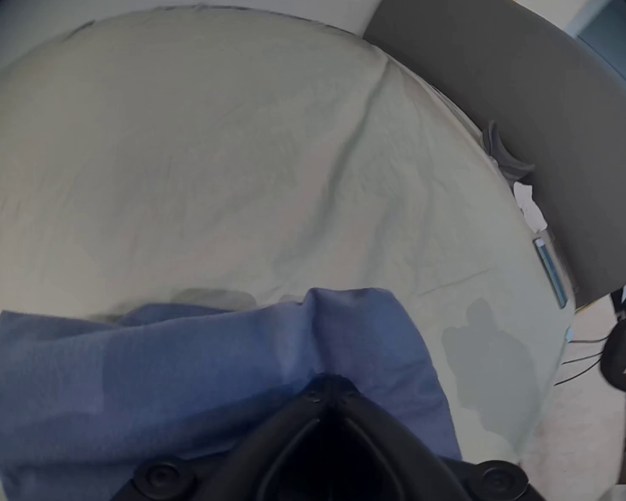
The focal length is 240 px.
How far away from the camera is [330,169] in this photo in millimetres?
221

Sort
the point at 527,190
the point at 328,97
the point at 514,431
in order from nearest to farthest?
the point at 514,431 < the point at 328,97 < the point at 527,190

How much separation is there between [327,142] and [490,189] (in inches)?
13.65

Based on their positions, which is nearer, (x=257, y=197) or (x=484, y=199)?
(x=257, y=197)

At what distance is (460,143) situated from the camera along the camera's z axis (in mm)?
439

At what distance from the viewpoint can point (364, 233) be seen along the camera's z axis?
19.5 cm

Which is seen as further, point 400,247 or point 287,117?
point 287,117

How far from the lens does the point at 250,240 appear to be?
0.16 metres

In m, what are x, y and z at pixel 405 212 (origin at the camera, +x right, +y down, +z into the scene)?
(0.092, -0.040, 0.230)

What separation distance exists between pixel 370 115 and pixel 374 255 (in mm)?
251

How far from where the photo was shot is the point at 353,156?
24.8cm

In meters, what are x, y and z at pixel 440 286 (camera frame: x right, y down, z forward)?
(0.116, 0.031, 0.198)

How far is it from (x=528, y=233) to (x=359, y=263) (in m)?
0.47

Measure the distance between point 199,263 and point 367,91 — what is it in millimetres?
425

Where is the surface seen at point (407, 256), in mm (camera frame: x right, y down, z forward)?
(82, 4, 201)

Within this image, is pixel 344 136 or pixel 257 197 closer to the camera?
pixel 257 197

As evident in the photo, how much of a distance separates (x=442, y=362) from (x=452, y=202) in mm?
214

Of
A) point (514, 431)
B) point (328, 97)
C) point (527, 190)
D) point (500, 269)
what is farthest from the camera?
point (527, 190)

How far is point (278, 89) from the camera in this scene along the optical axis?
279 mm

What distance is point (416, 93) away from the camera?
525 mm

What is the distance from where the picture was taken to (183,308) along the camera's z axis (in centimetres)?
12.3

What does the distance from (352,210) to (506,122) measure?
70.5 centimetres

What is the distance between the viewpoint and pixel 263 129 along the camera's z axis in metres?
0.22
